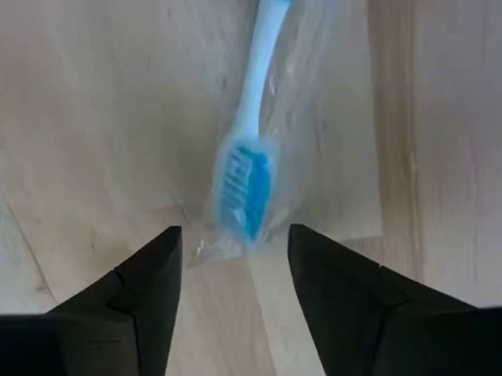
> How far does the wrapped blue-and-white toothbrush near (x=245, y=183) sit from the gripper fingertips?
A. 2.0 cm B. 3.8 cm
A
